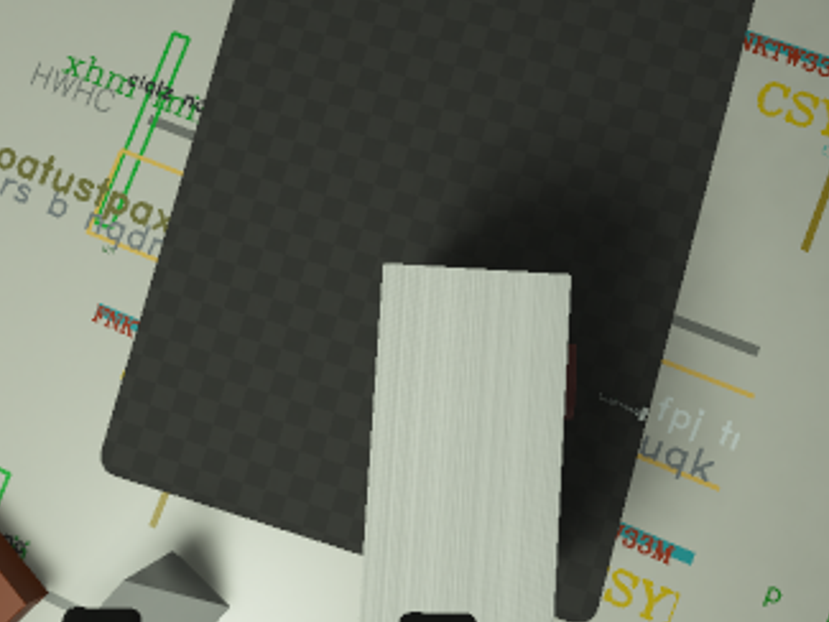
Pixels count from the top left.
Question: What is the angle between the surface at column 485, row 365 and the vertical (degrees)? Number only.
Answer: 90

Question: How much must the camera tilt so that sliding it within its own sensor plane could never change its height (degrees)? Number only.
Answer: 5

